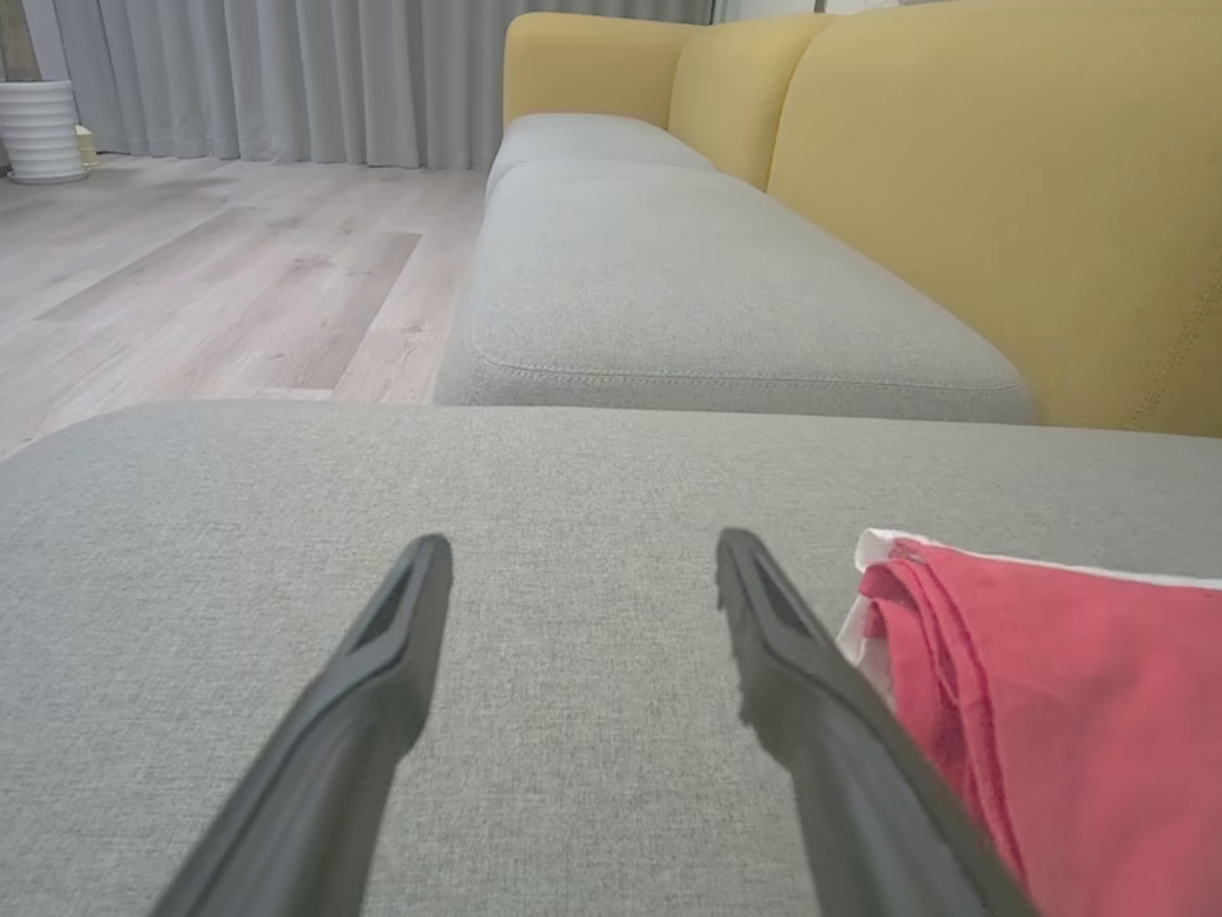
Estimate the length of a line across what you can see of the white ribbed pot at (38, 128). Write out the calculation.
True size ~ 29.4 cm
Endpoints: (1, 141), (76, 116)
Apparent size = sqrt((76 - 1)**2 + (141 - 116)**2) = 79 px
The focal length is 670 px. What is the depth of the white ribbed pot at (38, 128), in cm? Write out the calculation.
Depth = focal length * true size / apparent size = 670 * 29.4 / 79 = 249.3 cm
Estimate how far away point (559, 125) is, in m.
2.037
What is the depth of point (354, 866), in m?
0.066
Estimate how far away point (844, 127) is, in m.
1.134
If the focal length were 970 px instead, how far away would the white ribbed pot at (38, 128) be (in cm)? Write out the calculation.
Depth = focal length * true size / apparent size = 970 * 29.4 / 79 = 361.0 cm
